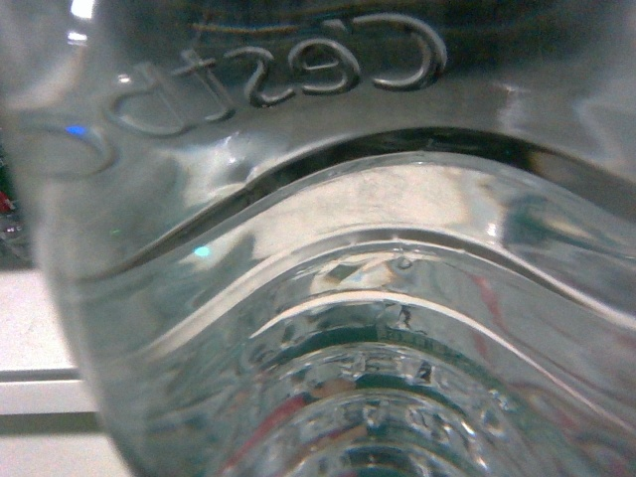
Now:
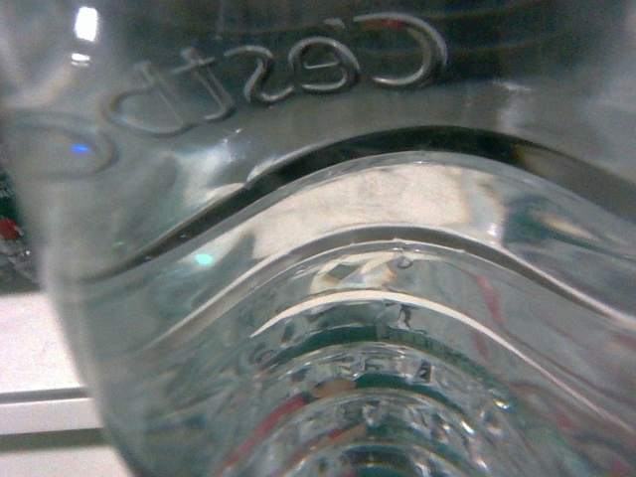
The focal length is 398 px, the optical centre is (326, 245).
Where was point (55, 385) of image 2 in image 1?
[42, 365]
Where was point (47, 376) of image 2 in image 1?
[34, 356]
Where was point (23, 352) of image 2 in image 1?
[9, 331]
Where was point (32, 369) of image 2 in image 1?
[18, 348]
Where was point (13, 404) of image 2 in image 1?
out of view
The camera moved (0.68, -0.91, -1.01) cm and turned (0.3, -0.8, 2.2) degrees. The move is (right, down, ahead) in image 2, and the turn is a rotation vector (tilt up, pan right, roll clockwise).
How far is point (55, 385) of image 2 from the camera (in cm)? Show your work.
In image 1: (42, 365)
Lens distortion: small
Corrected for the turn = (42, 365) rotated by (-0.3, 0.8, -2.2) degrees = (55, 377)
Disparity in y = 377 - 385 = -8 px, too small to triangulate
Depth by eye ~ 29.5 cm
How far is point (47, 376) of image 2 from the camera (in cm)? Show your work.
In image 1: (34, 356)
Lens distortion: small
Corrected for the turn = (34, 356) rotated by (-0.3, 0.8, -2.2) degrees = (46, 368)
Disparity in y = 368 - 376 = -8 px, too small to triangulate
Depth by eye ~ 30.4 cm
